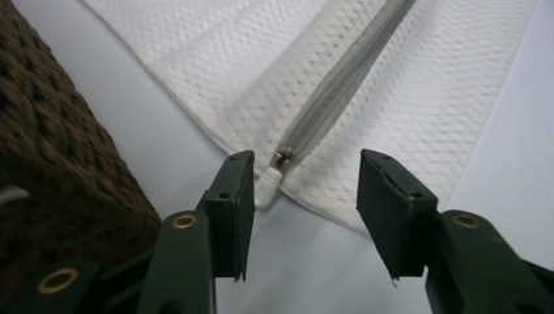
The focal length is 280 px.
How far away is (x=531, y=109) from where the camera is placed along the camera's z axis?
0.502 feet

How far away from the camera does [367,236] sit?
12.3cm

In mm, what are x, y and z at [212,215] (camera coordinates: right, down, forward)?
(-16, 15, 72)

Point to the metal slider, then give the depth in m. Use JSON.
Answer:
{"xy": [284, 157], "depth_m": 0.120}

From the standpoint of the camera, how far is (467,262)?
0.054 m

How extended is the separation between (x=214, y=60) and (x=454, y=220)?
0.509ft

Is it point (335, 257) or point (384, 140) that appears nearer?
point (335, 257)

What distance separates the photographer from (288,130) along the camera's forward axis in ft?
0.409

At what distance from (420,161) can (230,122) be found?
100 millimetres

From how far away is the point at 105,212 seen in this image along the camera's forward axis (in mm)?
90

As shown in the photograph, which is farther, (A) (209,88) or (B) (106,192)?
(A) (209,88)

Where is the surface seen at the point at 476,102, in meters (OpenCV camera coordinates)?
(0.110, -0.030, 0.156)

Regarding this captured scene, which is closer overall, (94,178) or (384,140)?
(94,178)

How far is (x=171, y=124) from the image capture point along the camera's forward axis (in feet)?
0.510

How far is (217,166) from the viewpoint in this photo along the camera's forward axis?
0.143m

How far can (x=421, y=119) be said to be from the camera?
15.3cm

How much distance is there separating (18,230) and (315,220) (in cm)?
10.1

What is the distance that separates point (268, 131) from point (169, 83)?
0.254 feet
